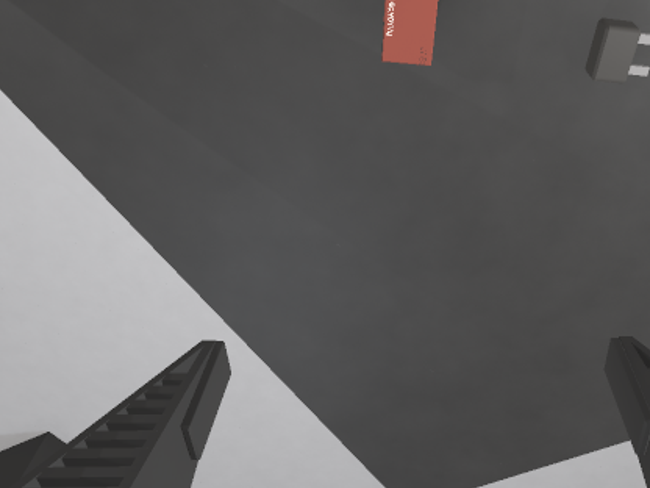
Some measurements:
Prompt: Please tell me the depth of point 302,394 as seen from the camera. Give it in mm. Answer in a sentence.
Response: I'd estimate 644mm.

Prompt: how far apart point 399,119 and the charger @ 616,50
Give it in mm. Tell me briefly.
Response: Roughly 162mm.

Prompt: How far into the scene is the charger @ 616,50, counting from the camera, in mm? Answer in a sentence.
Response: It's roughly 369mm from the lens.

